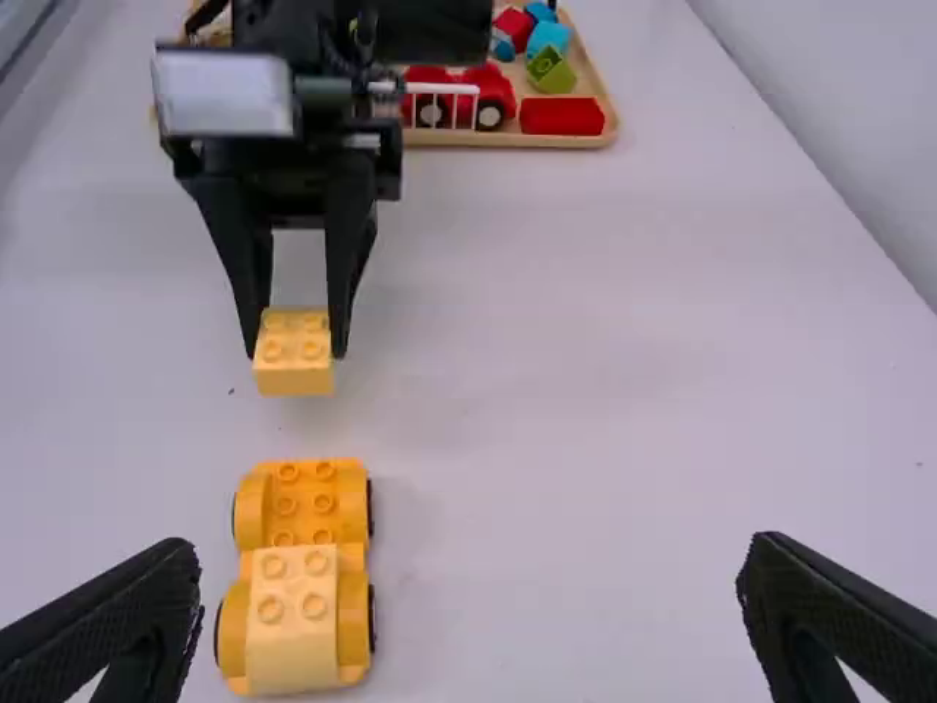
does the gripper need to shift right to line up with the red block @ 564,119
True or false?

True

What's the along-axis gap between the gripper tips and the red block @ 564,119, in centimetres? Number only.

43.3

